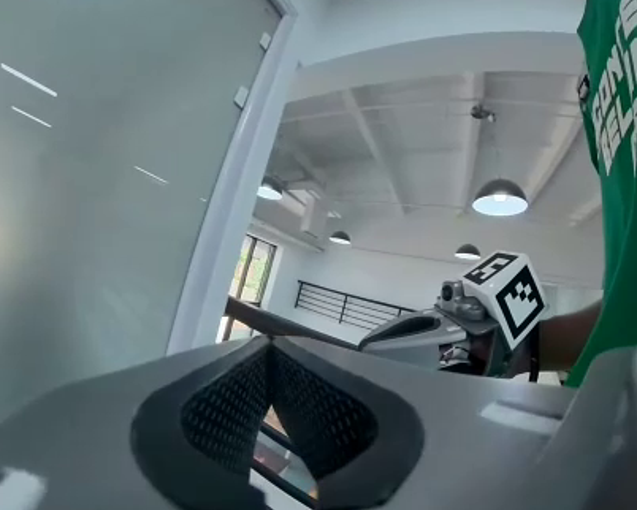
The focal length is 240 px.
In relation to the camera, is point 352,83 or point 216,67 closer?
point 216,67

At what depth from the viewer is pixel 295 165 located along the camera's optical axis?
438.8 cm

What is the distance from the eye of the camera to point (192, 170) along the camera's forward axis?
635mm

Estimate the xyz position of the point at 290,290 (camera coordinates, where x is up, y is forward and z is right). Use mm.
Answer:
(-1019, 6741, -766)

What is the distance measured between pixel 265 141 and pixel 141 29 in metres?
0.560

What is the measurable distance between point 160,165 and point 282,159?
12.984ft

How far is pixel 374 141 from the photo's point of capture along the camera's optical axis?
10.874 feet

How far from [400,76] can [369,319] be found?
5917 mm

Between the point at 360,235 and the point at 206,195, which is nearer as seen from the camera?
the point at 206,195

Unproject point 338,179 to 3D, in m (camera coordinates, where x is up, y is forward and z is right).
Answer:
(1.573, 4.896, 0.445)

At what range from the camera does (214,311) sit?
0.761 metres

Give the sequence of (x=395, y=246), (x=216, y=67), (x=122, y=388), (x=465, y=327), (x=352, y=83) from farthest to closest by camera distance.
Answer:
(x=395, y=246) → (x=352, y=83) → (x=216, y=67) → (x=465, y=327) → (x=122, y=388)

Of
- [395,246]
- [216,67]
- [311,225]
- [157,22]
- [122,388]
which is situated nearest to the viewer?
[122,388]

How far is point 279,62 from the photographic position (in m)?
0.795

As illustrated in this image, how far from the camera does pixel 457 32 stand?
644mm

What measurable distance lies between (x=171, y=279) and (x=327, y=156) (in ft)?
13.118

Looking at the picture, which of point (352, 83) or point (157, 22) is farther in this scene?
point (352, 83)

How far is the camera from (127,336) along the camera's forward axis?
1.801 feet

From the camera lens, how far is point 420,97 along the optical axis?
2.550 m

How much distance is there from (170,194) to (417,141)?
3.728 m

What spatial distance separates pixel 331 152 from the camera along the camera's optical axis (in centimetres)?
401.7

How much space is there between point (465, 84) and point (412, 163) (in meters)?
1.812

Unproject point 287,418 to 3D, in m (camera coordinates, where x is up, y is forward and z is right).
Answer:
(-0.070, 0.092, -0.011)
